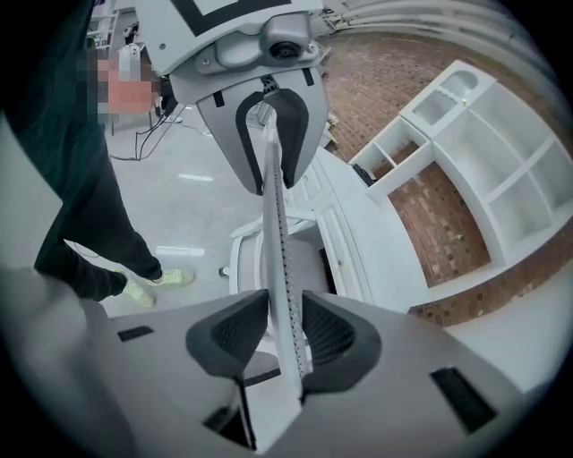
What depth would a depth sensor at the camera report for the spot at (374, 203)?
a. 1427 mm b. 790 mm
b. 790 mm
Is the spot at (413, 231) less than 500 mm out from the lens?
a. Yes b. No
b. No
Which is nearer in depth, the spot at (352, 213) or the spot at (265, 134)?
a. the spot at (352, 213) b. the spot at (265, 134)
a. the spot at (352, 213)
